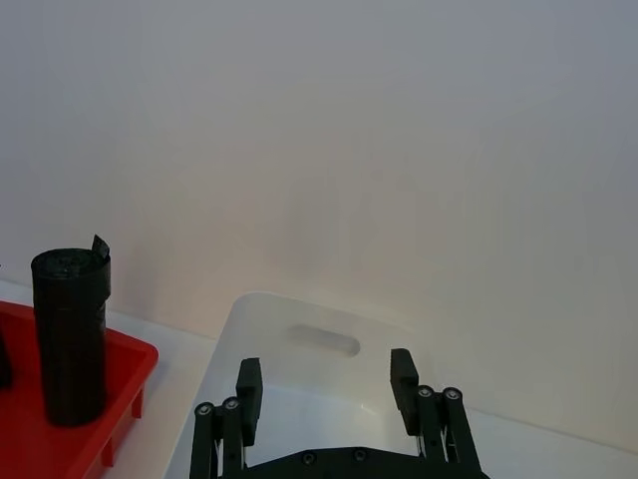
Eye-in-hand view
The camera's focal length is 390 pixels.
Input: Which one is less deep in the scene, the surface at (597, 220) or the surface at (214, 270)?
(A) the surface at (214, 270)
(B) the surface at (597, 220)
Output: B
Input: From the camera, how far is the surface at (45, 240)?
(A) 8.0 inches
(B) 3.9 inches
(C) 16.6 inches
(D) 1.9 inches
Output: C
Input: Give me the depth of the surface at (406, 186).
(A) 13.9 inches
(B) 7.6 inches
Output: A
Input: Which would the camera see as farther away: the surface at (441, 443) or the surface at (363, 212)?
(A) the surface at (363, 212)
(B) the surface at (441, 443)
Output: A
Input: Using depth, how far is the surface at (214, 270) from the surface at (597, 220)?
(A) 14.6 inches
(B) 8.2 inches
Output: A
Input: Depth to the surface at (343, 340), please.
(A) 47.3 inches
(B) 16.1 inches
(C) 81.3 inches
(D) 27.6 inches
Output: B
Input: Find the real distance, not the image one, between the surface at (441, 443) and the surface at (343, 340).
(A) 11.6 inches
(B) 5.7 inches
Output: A
